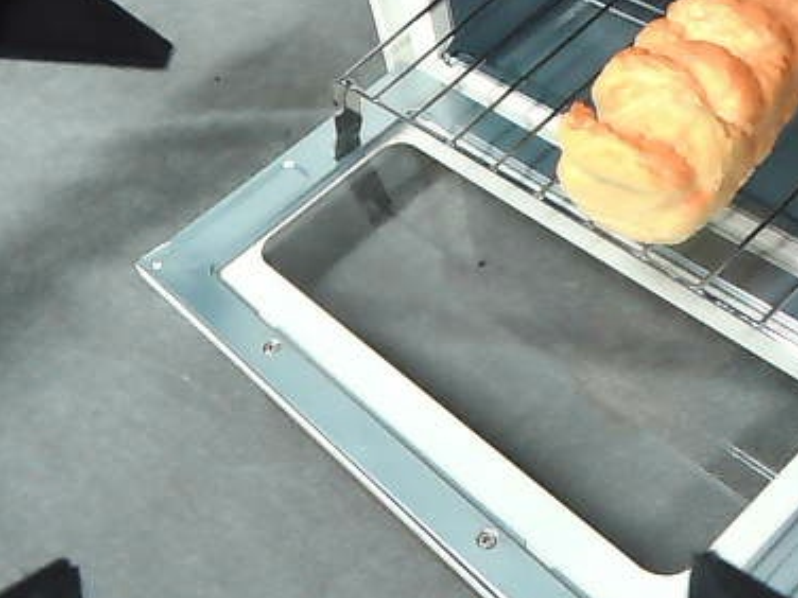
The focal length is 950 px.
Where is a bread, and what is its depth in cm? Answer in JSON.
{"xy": [695, 100], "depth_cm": 29.3}
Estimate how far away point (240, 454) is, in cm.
40.6
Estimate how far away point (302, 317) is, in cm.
39.6
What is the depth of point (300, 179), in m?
0.438
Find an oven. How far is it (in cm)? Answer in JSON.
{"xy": [586, 408], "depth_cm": 38.5}
